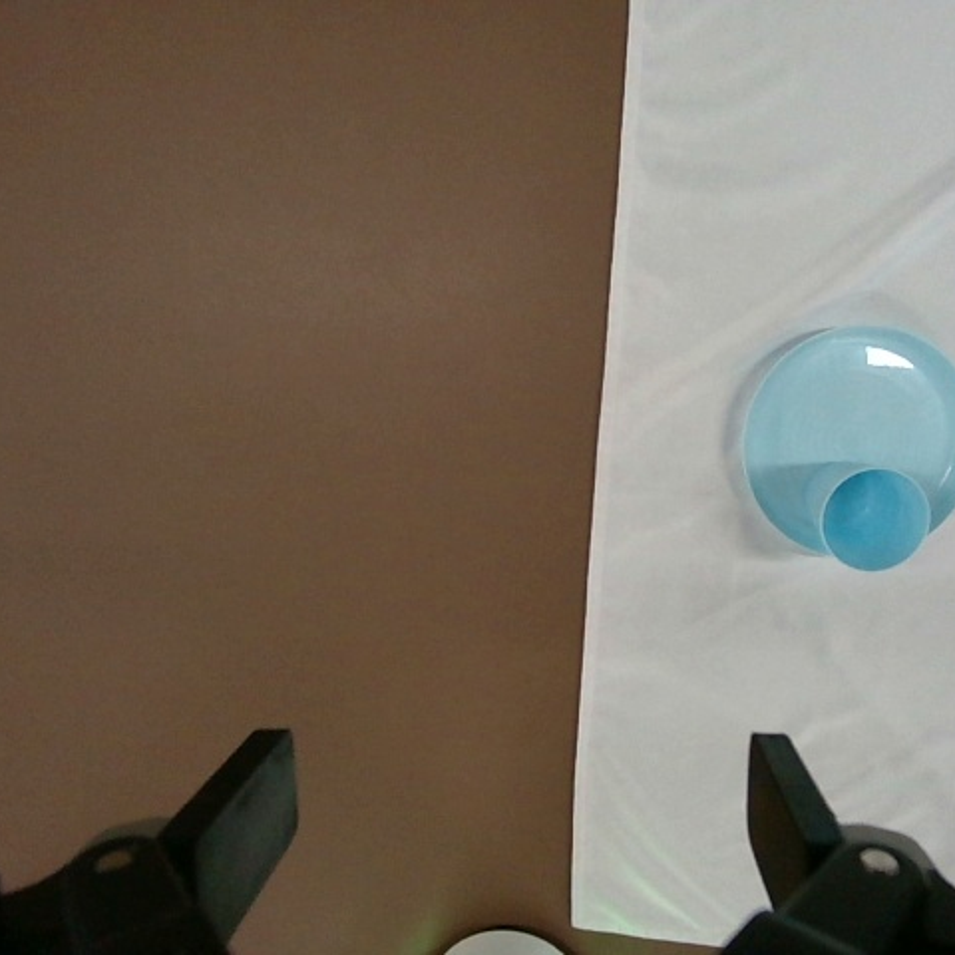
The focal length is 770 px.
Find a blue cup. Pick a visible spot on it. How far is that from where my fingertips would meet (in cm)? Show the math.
Where the fingertips would meet: pixel (520, 777), depth ~ 16.4 cm
Blue cup: pixel (876, 518), depth ~ 58.7 cm
Forward = object depth - fingertip depth = 58.7 - 16.4 = 42.3 cm
Right of the fingertips ~ 24.5 cm
Down from the fingertips ~ -3.8 cm
Straight-line distance = sqrt(forward**2 + right**2 + down**2) = sqrt(42.3**2 + 24.5**2 + (-3.8)**2) = 49.0 cm
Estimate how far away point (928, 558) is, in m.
0.635
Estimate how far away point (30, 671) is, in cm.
67.6
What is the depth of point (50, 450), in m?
0.644
